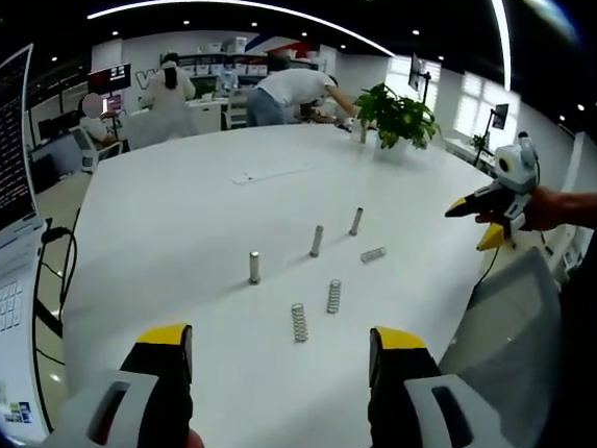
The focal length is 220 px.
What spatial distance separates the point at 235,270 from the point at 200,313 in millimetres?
90

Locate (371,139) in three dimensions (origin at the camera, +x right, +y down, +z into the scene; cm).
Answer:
(45.1, -51.9, 122.8)

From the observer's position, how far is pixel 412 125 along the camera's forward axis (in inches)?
29.04

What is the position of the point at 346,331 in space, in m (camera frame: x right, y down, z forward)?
(0.064, 0.140, 0.259)

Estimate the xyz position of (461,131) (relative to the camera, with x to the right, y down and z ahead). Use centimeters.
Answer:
(403.1, -227.1, 397.9)

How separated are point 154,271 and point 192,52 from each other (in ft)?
19.29

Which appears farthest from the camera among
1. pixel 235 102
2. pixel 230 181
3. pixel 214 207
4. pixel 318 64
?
pixel 318 64

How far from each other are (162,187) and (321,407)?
1.967 feet

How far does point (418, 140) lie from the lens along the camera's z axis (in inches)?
31.85

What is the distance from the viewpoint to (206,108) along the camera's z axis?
242.6 centimetres

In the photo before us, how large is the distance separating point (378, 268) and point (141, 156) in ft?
3.02

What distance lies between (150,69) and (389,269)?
239.25 inches

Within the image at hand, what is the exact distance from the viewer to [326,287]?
0.32 metres

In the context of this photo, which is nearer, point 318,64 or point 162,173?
point 162,173

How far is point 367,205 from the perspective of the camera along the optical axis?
534 mm

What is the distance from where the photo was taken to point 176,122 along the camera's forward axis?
106.4cm

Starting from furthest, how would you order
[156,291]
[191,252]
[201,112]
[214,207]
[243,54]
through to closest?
[243,54] > [201,112] > [214,207] > [191,252] > [156,291]

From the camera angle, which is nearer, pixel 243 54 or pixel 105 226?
pixel 105 226

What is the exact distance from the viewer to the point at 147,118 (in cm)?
90.2

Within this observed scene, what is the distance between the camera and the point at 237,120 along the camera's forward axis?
2.75m

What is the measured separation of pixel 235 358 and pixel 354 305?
0.581 feet

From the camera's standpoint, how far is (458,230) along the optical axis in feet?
1.64

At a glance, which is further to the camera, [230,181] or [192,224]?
[230,181]
